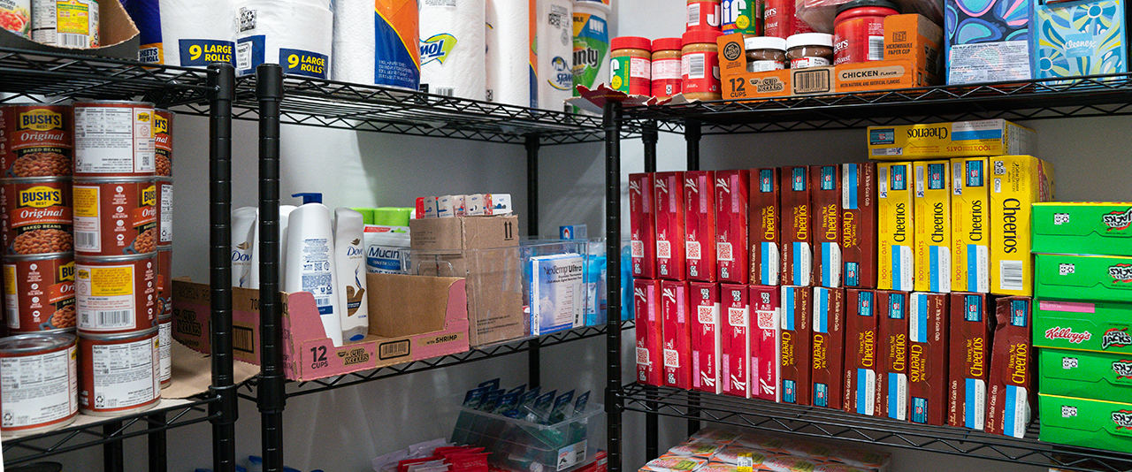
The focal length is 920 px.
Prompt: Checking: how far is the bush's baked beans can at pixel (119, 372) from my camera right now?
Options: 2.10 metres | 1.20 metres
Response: 1.20 metres

